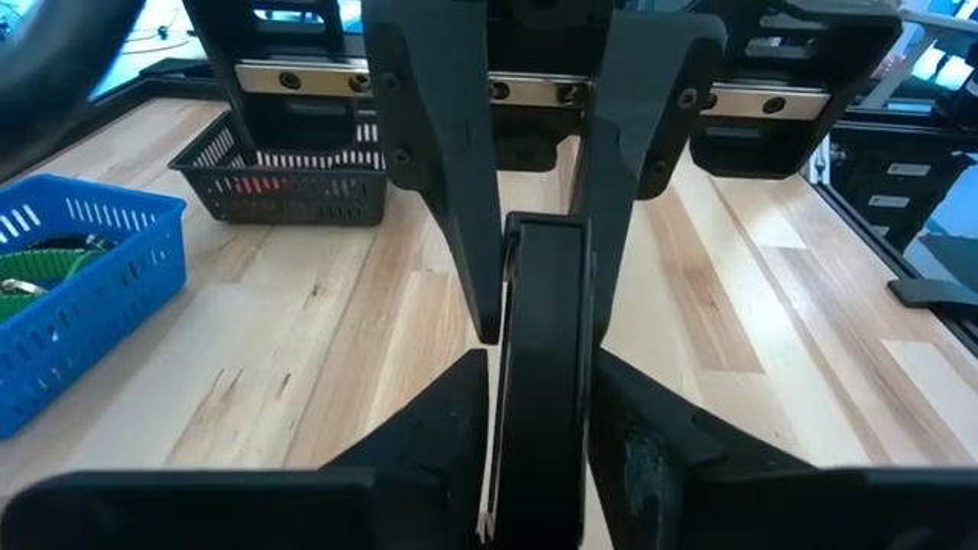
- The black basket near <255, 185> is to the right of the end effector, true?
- no
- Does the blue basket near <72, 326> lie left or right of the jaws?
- Left, as far as I can tell.
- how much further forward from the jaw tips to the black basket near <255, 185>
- 25.5 cm in the pointing direction.
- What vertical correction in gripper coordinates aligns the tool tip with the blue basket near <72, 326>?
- It's 4.9 cm down in the gripper's frame.
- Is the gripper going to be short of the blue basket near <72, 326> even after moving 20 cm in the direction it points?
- no
